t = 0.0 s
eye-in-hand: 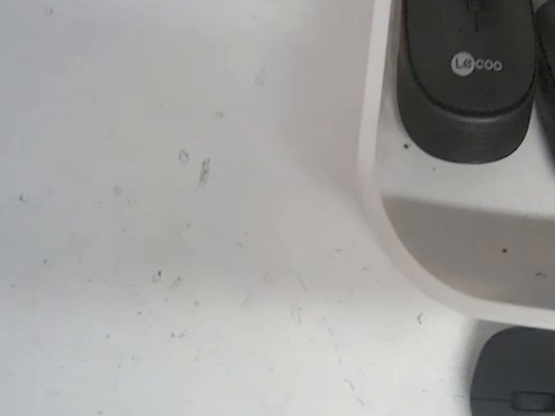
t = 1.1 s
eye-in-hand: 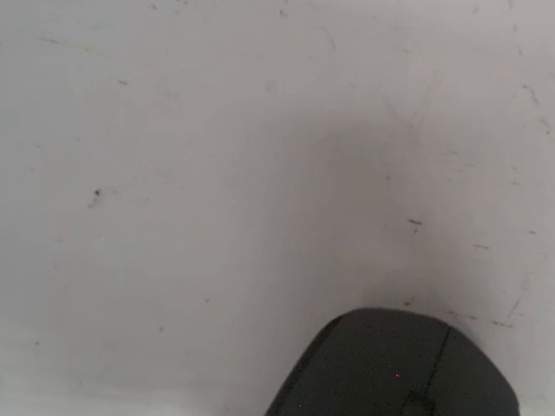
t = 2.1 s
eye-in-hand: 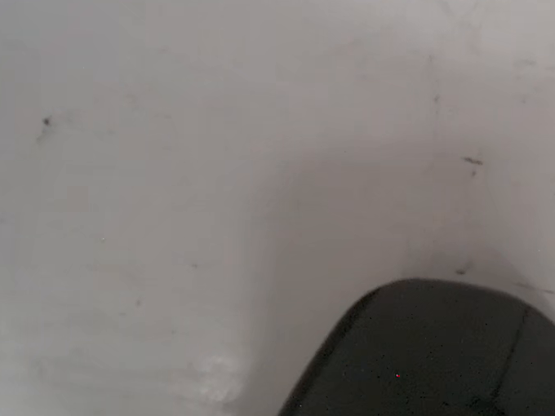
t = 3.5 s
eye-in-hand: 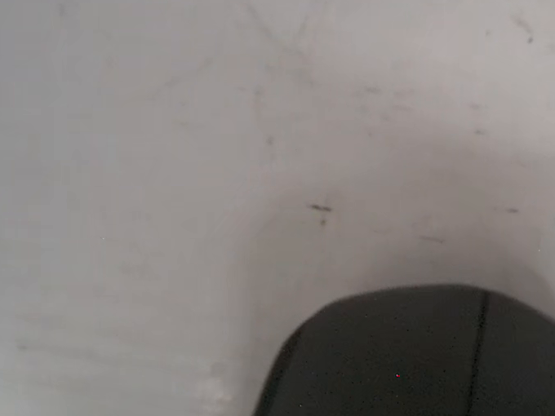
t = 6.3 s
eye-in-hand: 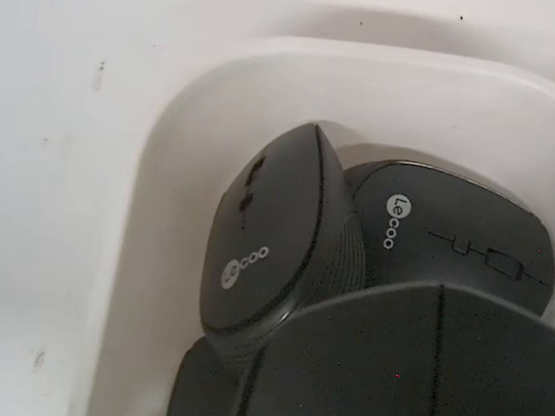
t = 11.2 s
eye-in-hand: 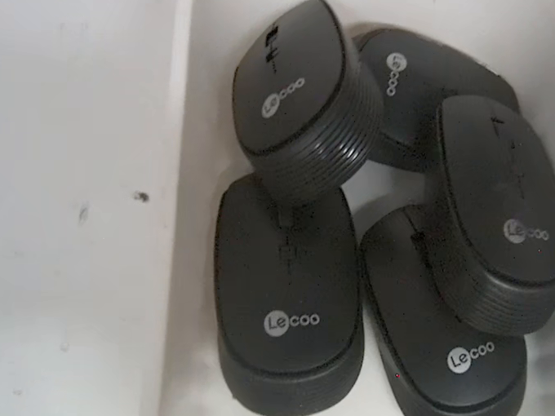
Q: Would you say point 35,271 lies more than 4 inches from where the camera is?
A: yes
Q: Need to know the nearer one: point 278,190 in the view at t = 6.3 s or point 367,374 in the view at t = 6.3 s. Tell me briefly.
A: Point 367,374 in the view at t = 6.3 s, it seems.
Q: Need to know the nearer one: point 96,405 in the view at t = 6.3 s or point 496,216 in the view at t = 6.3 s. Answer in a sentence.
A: The closer one is point 96,405 in the view at t = 6.3 s.
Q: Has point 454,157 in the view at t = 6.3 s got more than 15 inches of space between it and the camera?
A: no
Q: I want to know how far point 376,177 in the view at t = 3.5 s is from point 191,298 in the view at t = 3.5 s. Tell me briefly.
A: Somewhere around 1.4 inches.
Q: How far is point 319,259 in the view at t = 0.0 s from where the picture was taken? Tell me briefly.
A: Roughly 9.2 inches.
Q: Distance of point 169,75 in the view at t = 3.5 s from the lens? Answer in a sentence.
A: It's about 3.5 inches away.
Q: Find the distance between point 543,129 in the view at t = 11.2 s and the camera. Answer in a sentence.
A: That's 9.3 inches.
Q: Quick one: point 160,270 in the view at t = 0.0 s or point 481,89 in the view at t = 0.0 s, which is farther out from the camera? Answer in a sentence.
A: Point 160,270 in the view at t = 0.0 s is the farther one.
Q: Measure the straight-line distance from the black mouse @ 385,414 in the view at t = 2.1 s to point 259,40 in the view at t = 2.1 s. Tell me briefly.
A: Around 2.4 inches.
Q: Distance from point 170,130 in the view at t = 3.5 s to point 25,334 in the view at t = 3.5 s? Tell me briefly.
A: roughly 1.6 inches
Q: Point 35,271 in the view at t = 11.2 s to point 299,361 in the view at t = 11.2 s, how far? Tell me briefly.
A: approx 4.7 inches
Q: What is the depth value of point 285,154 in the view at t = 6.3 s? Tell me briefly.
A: About 8.1 inches from the camera.
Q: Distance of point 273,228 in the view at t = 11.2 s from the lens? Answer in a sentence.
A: It's about 9.1 inches away.
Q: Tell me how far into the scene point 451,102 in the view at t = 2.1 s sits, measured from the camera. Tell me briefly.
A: Approximately 3.7 inches.
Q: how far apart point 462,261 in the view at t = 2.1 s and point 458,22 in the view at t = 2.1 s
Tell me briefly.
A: 1.5 inches
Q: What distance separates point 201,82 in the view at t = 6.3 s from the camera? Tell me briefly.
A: Roughly 7.7 inches from the viewpoint.
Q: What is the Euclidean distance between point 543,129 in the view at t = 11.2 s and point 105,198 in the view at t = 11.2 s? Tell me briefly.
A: Somewhere around 7.8 inches.
